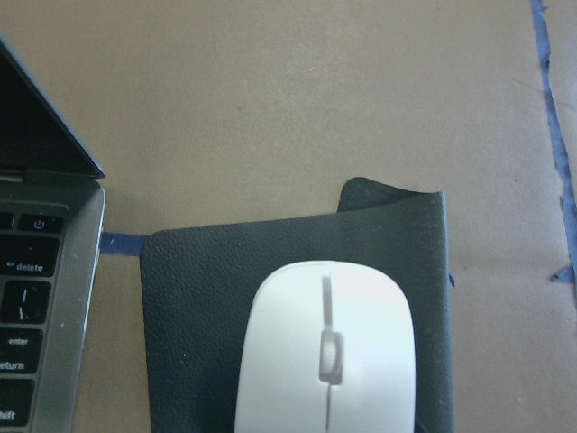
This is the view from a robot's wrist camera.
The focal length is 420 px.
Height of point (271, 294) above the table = 0.026 metres.
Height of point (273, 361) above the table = 0.030 metres.
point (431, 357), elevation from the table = 0.016 metres.
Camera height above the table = 0.196 metres.
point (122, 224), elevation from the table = 0.000 metres.
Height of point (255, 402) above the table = 0.029 metres.
